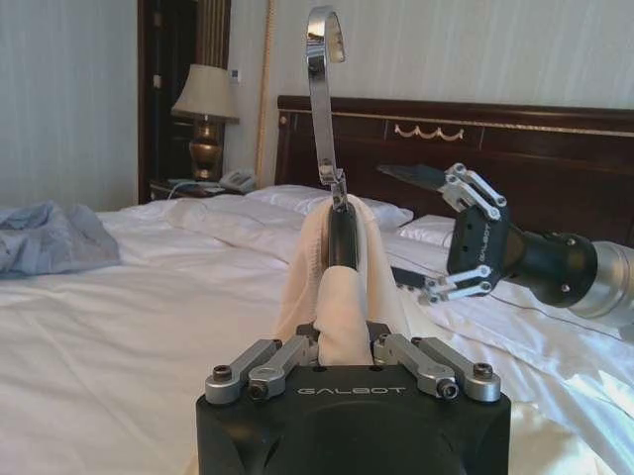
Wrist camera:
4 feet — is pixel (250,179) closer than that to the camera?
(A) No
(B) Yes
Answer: (A) No
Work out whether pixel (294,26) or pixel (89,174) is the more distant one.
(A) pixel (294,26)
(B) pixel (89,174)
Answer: (B) pixel (89,174)
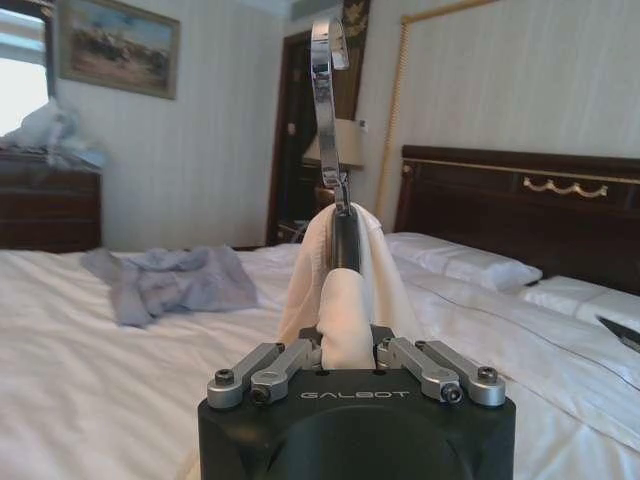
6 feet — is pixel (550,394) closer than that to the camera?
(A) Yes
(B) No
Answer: (A) Yes
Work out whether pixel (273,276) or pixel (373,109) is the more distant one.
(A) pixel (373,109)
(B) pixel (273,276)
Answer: (A) pixel (373,109)
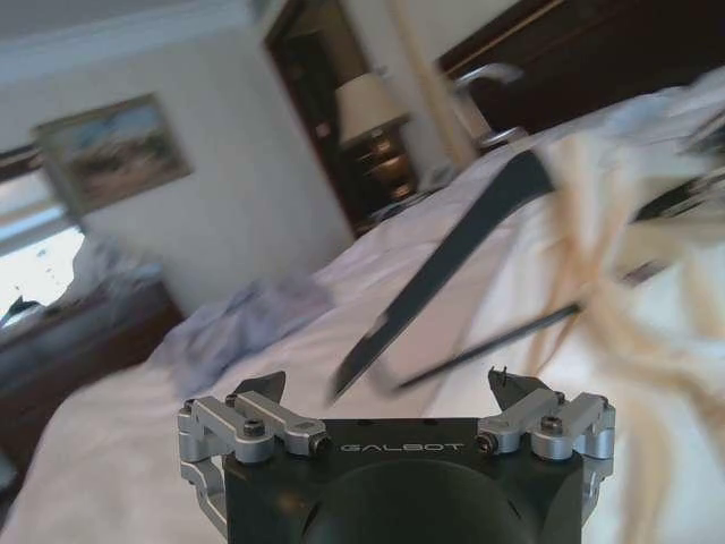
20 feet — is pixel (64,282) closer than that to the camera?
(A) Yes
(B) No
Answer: (A) Yes
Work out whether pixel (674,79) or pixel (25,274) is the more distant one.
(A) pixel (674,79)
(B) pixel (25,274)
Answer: (B) pixel (25,274)
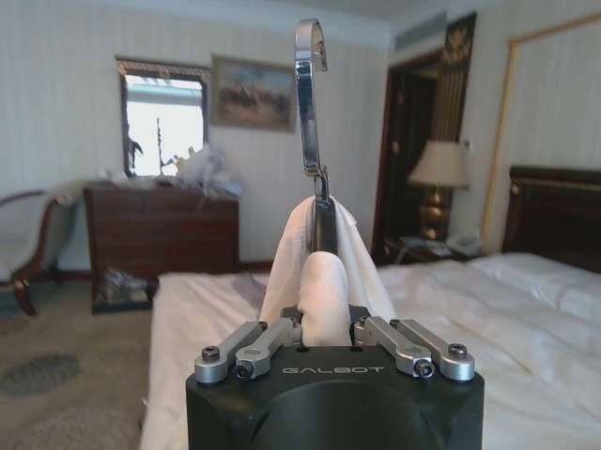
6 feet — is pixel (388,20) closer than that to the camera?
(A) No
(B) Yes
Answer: (A) No
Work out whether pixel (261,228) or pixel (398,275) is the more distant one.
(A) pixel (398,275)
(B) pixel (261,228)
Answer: (B) pixel (261,228)
